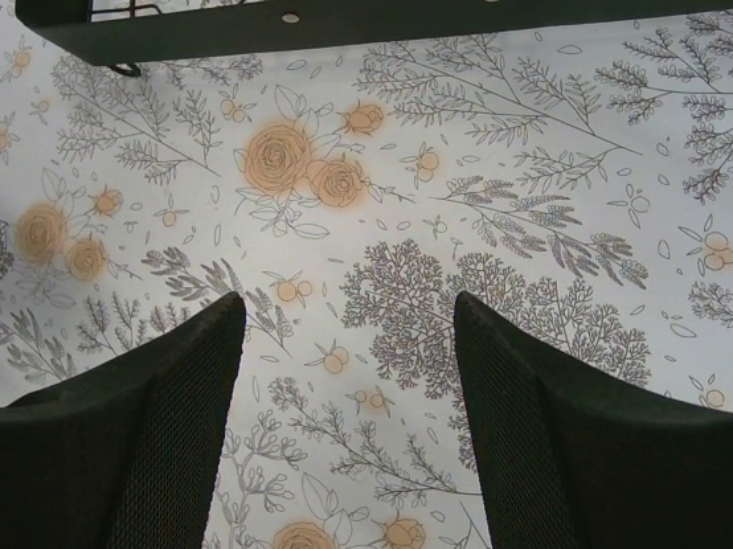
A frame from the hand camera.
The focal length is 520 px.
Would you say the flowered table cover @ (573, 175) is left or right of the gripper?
right
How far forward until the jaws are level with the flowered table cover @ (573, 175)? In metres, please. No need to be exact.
0.11
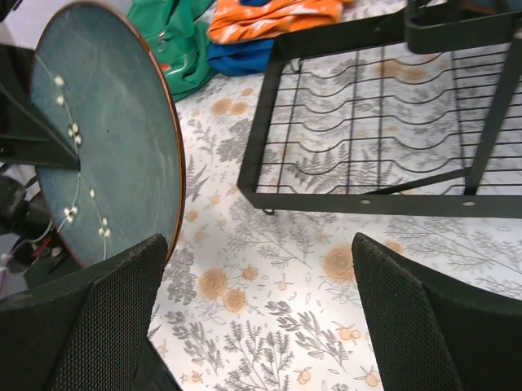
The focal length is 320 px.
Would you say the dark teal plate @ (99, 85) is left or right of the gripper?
left
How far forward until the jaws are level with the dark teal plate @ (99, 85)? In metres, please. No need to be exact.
0.14
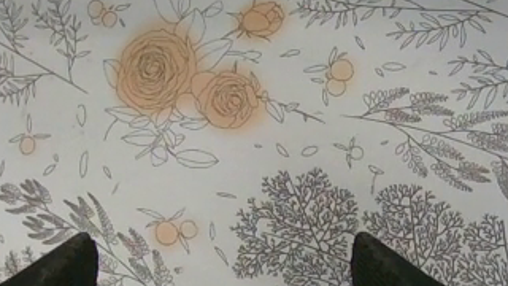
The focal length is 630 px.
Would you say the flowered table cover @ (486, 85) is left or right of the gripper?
right
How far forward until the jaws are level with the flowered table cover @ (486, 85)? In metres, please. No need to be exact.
0.11
